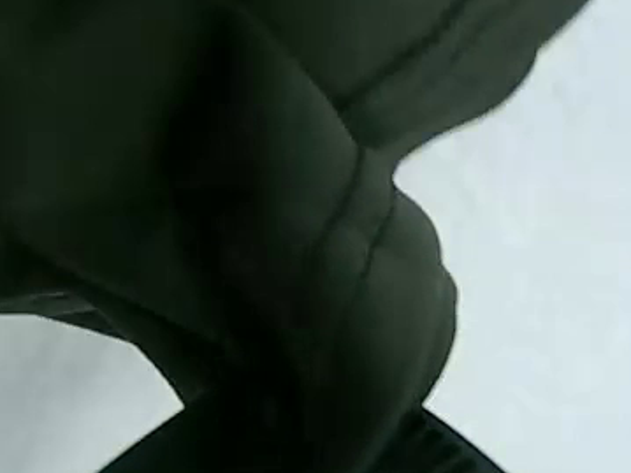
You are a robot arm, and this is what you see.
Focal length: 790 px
[request] Estimate the camera's range to the surface at (572,389). Give it in mm. Digits only.
[reply] 180
[request] Give an estimate of the distance between the surface at (630,211) and the surface at (572,389). Give it in mm. Digits only.
[reply] 43
[request] Estimate depth: the surface at (524,421). Give it in mm. Digits only.
[reply] 182
[request] Depth estimate for the surface at (573,80), please. Give it in mm. Digits only.
[reply] 159
